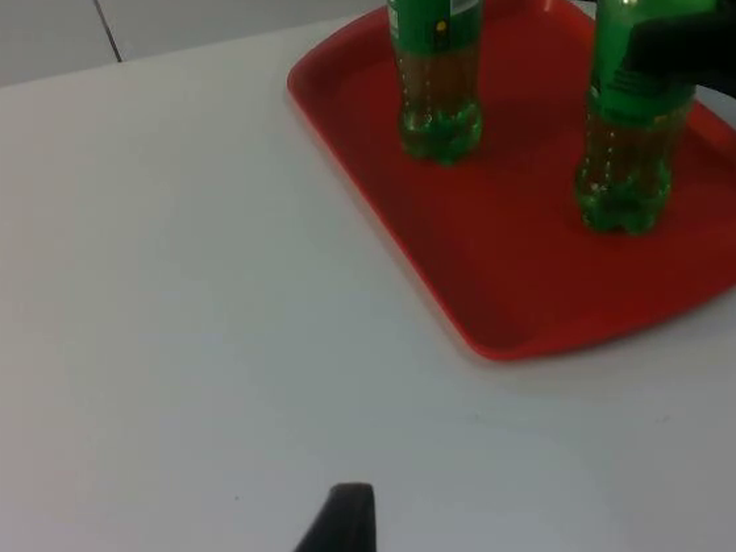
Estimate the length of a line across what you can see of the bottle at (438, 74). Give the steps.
Physical size ~ 5.3 cm
Edge pixels: (399, 74), (477, 74)
Size in the image = 477 - 399 = 78 px
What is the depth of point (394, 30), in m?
0.52
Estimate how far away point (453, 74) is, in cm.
53.3
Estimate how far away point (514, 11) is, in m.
0.70
